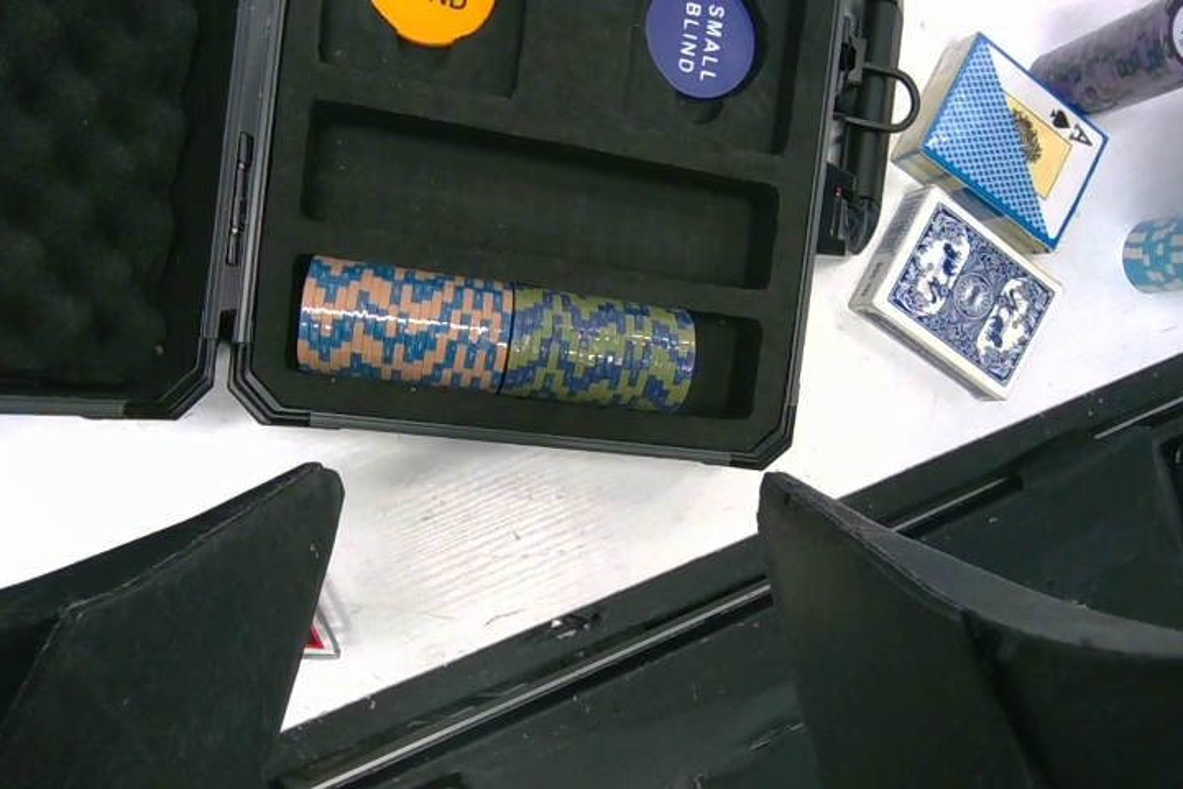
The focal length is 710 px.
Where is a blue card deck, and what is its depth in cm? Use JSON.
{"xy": [953, 291], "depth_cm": 33.5}
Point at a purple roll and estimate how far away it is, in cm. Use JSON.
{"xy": [1160, 50], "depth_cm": 30.0}
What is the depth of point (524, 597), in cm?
31.5
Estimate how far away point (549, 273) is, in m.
0.256
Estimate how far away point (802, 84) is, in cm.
27.6
